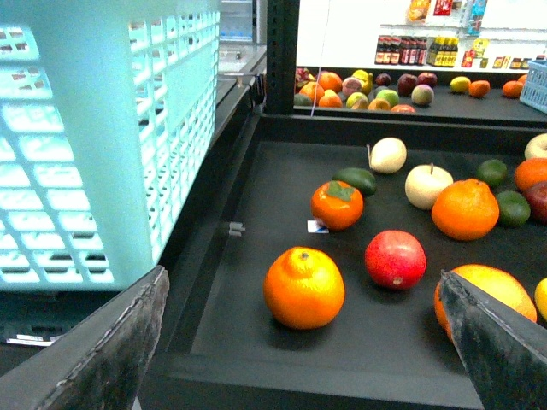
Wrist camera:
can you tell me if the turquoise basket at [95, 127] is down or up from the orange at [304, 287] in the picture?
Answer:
up
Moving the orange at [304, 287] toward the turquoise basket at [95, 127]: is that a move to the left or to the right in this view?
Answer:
left
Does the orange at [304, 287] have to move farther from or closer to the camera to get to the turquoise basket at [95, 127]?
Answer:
closer
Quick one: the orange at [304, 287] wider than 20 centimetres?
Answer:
no
